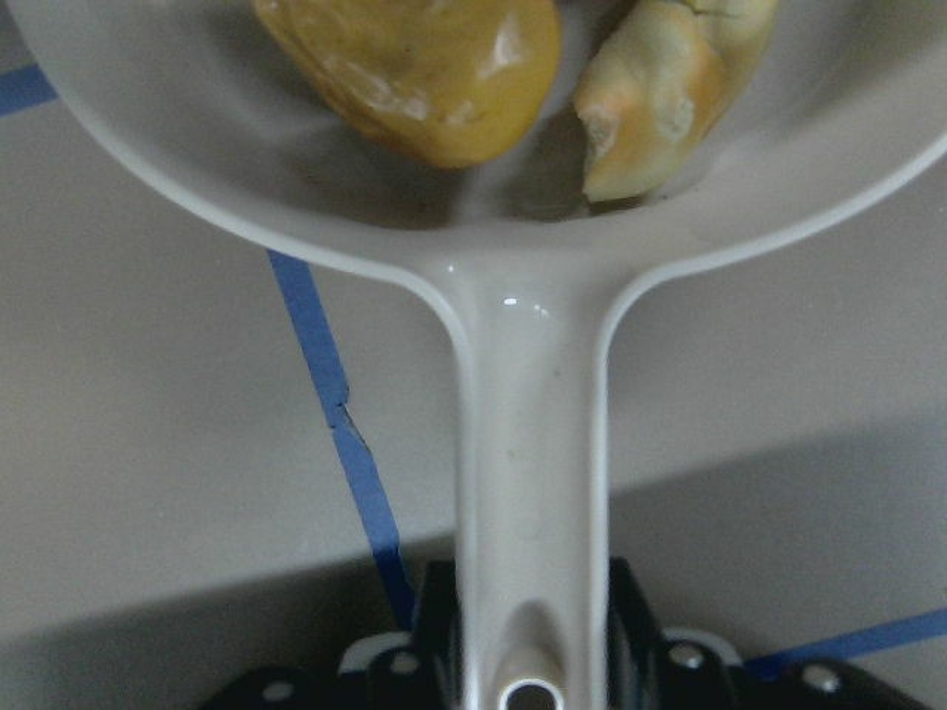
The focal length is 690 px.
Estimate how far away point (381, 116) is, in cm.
15.2
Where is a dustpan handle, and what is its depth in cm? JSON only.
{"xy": [530, 444], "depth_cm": 13.9}
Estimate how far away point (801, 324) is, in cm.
20.3
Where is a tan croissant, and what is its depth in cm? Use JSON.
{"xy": [666, 82], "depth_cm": 15.8}
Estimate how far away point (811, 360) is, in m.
0.206
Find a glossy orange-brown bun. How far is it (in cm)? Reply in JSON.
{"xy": [415, 65], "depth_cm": 14.5}
